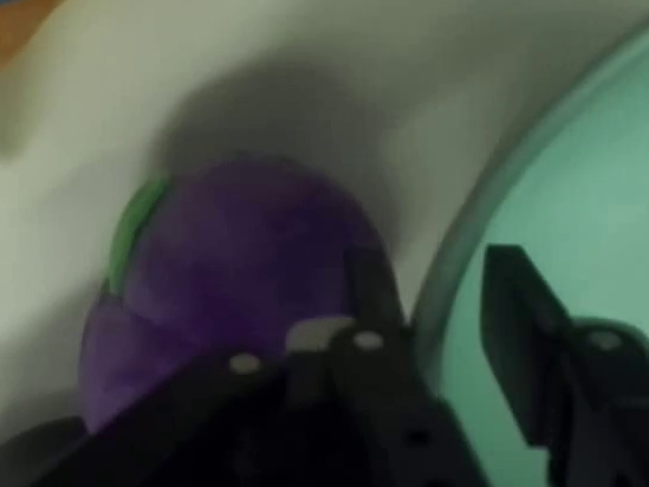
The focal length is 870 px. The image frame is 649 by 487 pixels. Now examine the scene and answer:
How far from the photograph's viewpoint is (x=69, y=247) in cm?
23.7

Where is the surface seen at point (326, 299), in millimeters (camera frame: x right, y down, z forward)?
(0, 12, 183)

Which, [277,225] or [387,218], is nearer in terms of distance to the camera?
[277,225]

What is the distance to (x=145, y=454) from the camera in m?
0.102

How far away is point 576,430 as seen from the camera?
0.416ft

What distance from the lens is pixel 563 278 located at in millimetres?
208

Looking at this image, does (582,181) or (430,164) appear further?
(430,164)

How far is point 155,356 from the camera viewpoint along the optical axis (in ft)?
0.598

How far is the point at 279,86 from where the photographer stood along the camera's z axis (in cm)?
22.0

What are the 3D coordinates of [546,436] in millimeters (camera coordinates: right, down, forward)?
(35, 30, 140)

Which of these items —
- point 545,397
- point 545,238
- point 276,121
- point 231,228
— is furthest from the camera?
point 276,121

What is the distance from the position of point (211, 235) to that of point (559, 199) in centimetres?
7.9

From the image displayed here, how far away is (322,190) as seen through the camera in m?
0.190

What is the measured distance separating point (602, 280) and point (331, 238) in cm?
7.0

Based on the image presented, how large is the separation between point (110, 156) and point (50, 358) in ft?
0.217

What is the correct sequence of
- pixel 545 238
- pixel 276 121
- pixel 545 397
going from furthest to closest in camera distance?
pixel 276 121 → pixel 545 238 → pixel 545 397

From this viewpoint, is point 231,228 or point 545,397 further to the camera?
point 231,228

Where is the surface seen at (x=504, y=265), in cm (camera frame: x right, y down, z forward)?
(3.3, 0.4, 16.2)

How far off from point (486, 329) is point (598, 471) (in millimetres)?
62

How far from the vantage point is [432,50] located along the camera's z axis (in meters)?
0.218

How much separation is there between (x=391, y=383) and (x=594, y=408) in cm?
2.6

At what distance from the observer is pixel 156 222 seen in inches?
7.25
